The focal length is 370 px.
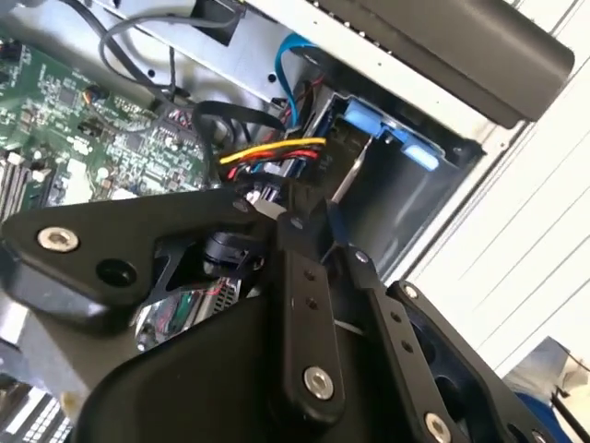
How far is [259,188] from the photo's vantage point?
14.9 centimetres

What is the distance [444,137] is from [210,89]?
7.92 inches

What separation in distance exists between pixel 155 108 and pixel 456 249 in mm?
307

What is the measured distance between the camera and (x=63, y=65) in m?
0.278

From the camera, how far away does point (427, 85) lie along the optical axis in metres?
0.142

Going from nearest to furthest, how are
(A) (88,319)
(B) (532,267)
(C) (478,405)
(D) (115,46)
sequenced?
(A) (88,319) → (C) (478,405) → (D) (115,46) → (B) (532,267)

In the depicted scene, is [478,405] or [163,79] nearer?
[478,405]

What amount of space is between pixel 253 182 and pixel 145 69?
207mm

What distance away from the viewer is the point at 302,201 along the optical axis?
0.140 metres

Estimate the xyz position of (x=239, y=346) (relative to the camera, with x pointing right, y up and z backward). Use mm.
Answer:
(-11, -25, -73)

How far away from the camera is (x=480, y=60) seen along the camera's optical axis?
138 mm

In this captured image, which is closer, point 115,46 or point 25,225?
point 25,225

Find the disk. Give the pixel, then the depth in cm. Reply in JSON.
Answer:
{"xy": [352, 170], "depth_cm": 17.7}

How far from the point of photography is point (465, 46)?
0.447 ft

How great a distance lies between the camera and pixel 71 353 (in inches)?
2.39

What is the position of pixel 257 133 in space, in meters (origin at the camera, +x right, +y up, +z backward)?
(-0.031, 0.074, -0.307)

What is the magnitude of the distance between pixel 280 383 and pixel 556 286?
424mm

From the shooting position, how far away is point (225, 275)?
0.350 ft
